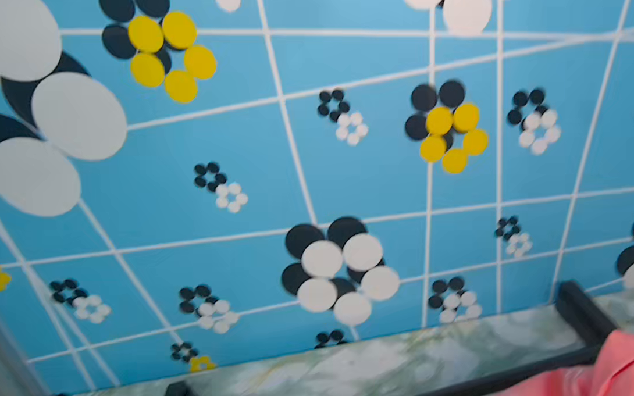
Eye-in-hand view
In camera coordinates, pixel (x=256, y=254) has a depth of 573 millimeters.
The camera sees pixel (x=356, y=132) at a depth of 491 millimeters.
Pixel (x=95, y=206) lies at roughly 548 millimeters from the camera.
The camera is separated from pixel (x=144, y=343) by 647 millimeters.
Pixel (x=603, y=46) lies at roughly 427 millimeters from the camera.
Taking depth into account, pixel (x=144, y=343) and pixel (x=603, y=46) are 748 millimeters apart.
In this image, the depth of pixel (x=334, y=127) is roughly 489 millimeters.
